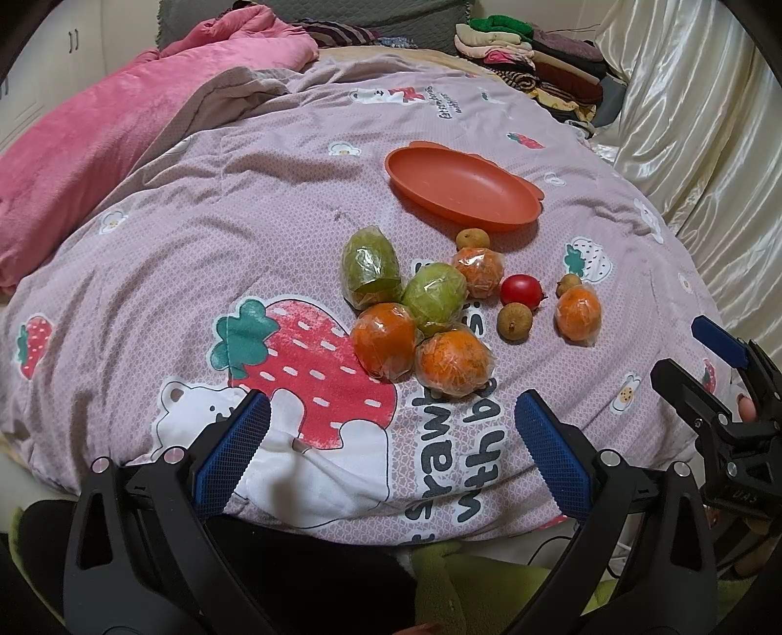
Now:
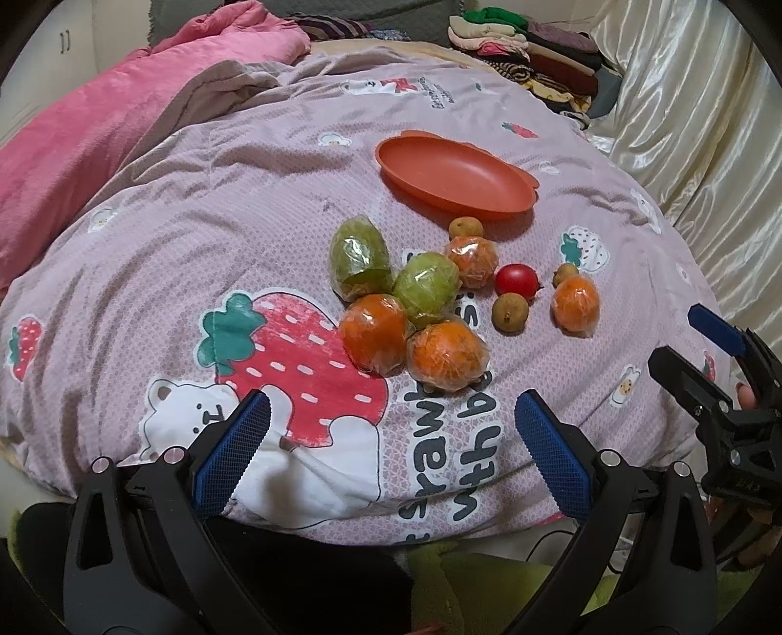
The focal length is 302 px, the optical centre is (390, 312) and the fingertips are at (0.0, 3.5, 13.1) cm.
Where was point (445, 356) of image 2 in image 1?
[452, 363]
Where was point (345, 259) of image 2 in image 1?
[357, 268]
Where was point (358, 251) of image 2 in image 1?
[370, 261]
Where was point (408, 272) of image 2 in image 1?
[418, 282]
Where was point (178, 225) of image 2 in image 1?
[190, 230]
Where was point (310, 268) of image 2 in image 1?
[321, 276]
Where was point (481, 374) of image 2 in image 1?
[486, 381]
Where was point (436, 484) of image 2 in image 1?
[442, 486]
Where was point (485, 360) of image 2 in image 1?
[490, 367]
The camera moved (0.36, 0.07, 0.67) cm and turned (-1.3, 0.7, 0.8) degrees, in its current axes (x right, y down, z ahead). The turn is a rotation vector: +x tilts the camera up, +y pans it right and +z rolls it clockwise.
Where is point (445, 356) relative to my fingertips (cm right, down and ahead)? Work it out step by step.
Same point in image 1: (452, 363)
Lens distortion: small
Without the rotation = (452, 363) rotated by (1.3, -0.7, -0.8) degrees = (449, 355)
Disparity in x = 449 - 445 = 4 px, too small to triangulate
Depth ≈ 15.1 cm
Right of the camera = (x - centre x) · depth / focal length = (445 - 390) · 15.1 / 302 = 2.8 cm
Down from the camera = (y - centre y) · depth / focal length = (356 - 312) · 15.1 / 302 = 2.2 cm
Offset = (right, down, depth) - fingertips = (2.8, 2.2, 15.1) - (0.0, 3.5, 13.1) = (2.8, -1.3, 2.0) cm
Between the fingers? no
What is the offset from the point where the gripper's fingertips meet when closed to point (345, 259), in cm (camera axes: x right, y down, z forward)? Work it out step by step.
Same point in image 1: (357, 268)
Lens distortion: small
Without the rotation = (357, 268) rotated by (1.3, -0.7, -0.8) degrees = (352, 261)
Disparity in x = 352 - 345 = 7 px, too small to triangulate
Depth ≈ 16.9 cm
Right of the camera ≈ -2.6 cm
Down from the camera ≈ -3.1 cm
Offset = (right, down, depth) - fingertips = (-2.6, -3.1, 16.9) - (0.0, 3.5, 13.1) = (-2.6, -6.6, 3.8) cm
Between the fingers? no
